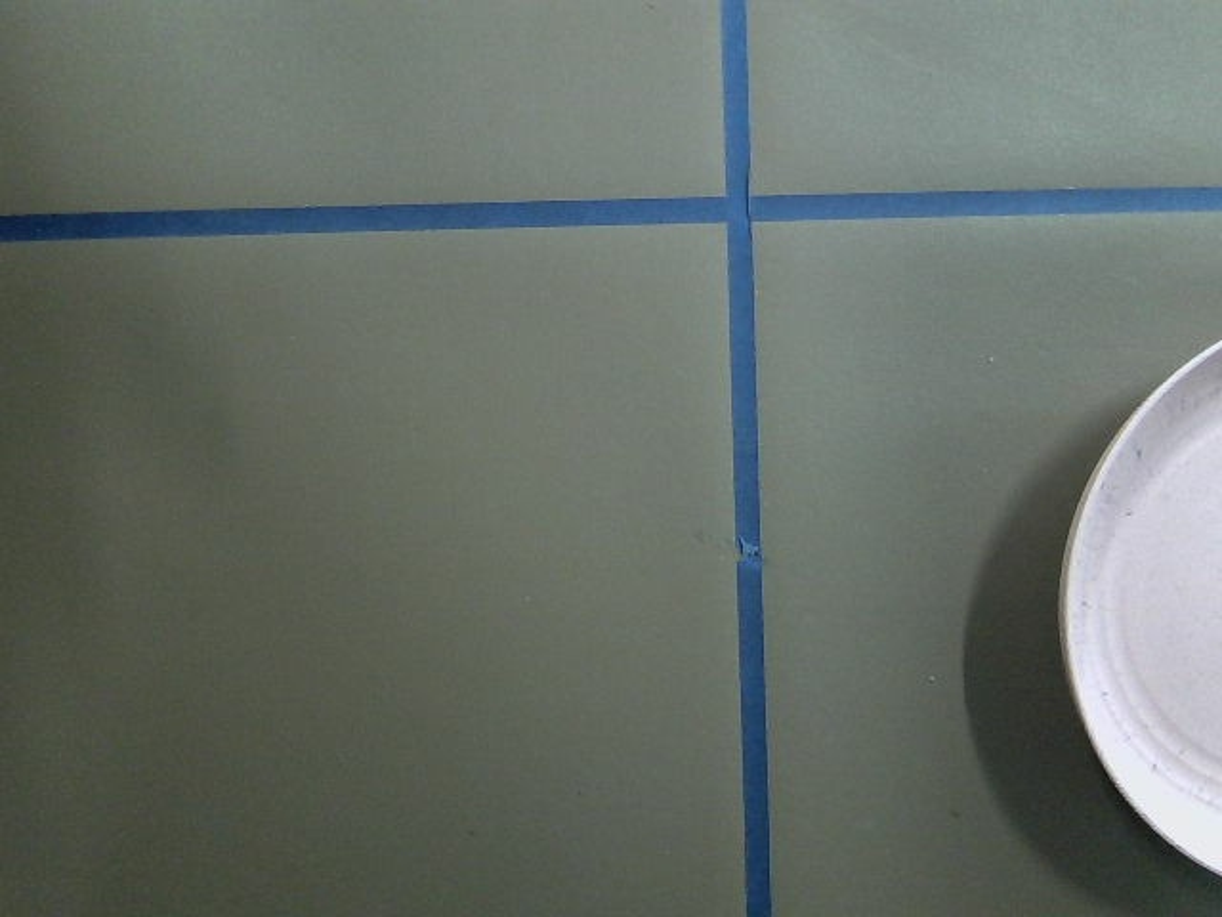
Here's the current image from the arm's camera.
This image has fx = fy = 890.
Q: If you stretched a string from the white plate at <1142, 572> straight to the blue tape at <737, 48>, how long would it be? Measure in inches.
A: 10.2
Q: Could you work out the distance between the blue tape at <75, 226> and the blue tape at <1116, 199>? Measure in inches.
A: 16.0
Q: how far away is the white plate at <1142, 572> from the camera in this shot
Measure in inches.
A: 13.8
